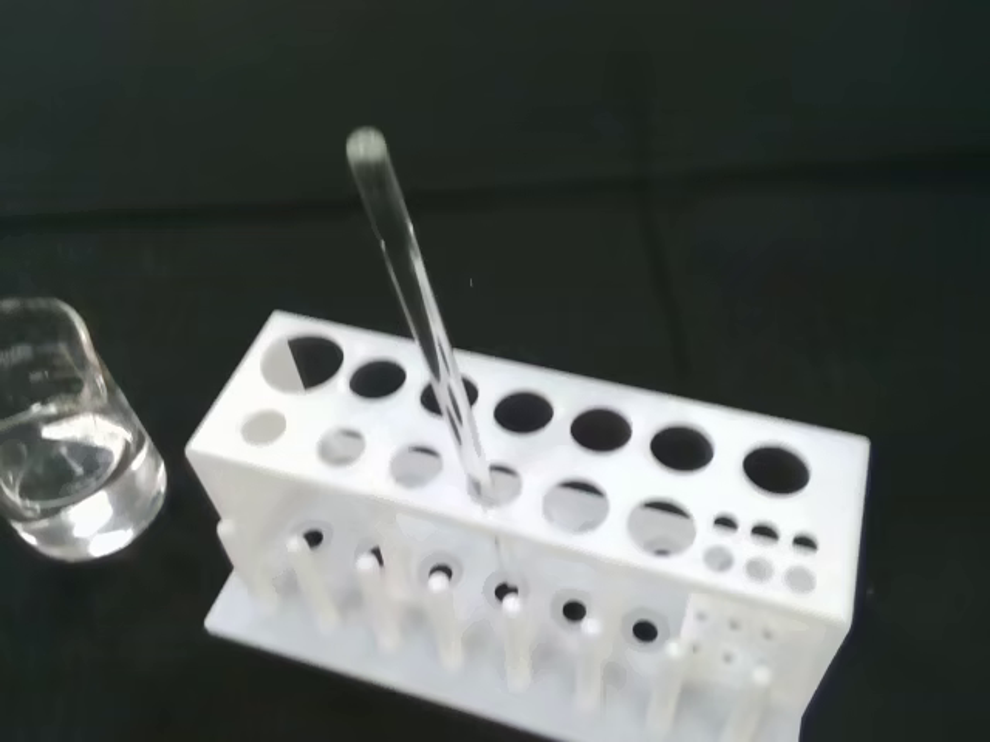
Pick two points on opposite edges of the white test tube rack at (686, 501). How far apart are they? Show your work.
Real size ≈ 22.5 cm
Opposite edges: (200, 478), (850, 618)
Size in pixels = sqrt((850 - 200)^2 + (618 - 478)^2) = 665 px
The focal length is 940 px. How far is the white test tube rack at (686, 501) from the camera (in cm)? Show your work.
Depth = focal length * real size / size in pixels = 940 * 22.5 / 665 = 31.8 cm
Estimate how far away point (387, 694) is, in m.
0.362
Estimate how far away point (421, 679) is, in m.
0.360
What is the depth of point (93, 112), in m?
0.616
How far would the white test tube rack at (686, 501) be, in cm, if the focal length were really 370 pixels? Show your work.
Depth = focal length * real size / size in pixels = 370 * 22.5 / 665 = 12.5 cm
